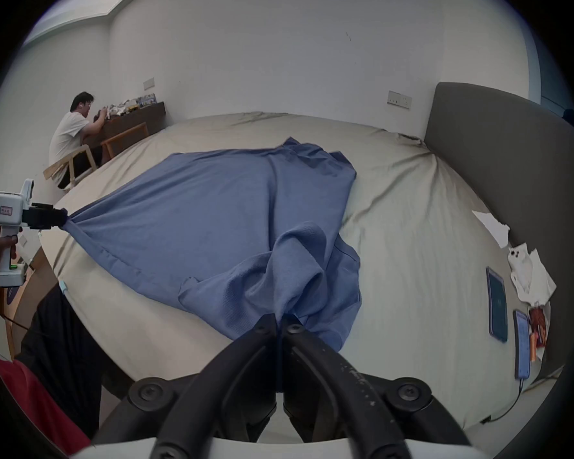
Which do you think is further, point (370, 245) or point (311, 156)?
point (311, 156)

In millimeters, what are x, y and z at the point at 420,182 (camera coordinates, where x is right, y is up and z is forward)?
(430, 155, 477)

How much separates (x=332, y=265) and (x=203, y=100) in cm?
168.1

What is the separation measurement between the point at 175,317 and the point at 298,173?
36.4 centimetres

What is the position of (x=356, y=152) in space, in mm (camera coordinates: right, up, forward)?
(257, 286, 610)

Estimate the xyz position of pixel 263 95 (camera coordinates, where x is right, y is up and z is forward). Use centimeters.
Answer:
(-16.3, 99.8, 111.9)

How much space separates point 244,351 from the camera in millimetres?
64

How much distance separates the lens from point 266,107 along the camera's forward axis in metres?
1.184

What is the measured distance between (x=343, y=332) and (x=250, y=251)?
15.6 centimetres

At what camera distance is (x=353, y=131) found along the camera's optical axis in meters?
0.880

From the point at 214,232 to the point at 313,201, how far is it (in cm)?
18.1

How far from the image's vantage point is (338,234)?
0.962 feet

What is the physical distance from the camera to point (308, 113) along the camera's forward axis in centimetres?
115.7

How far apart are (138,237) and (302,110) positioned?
130.6 centimetres

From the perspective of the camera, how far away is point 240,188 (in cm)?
35.4

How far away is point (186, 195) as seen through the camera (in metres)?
0.347

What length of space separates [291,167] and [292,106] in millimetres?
1037

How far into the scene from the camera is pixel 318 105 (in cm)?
109.9

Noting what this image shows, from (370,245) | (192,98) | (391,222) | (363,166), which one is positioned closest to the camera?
(370,245)

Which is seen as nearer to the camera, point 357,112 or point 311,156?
point 311,156

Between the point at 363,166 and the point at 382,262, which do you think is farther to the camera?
the point at 363,166

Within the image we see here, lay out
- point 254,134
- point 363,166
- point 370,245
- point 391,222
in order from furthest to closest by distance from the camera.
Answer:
point 254,134
point 363,166
point 391,222
point 370,245

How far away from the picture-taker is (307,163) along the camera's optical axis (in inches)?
17.45
